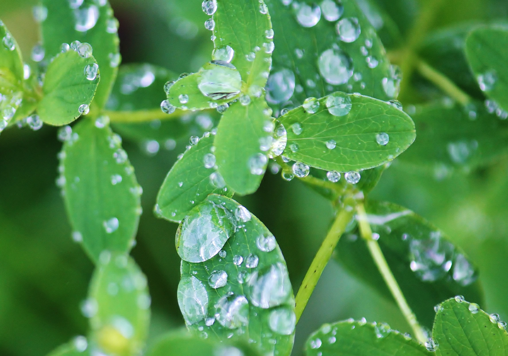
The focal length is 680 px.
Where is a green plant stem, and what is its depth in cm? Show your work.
Pixel: (387, 273)
Edge pixels: (356, 207), (422, 342)
Apparent size = sqrt((422 - 356)^2 + (342 - 207)^2) = 150 px
Physical size ≈ 1.9 cm
Depth = focal length * physical size / apparent size = 680 * 1.9 / 150 = 8.6 cm
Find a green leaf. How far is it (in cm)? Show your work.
Pixel: (410, 260)
Edge pixels: (350, 226), (482, 299)
Apparent size = sqrt((482 - 350)^2 + (299 - 226)^2) = 151 px
Physical size ≈ 1.9 cm
Depth = focal length * physical size / apparent size = 680 * 1.9 / 151 = 8.6 cm
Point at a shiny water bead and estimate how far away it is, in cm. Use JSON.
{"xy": [192, 299], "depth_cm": 7.4}
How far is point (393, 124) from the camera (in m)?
0.074
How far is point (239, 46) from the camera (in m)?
0.074
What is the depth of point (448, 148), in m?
0.100
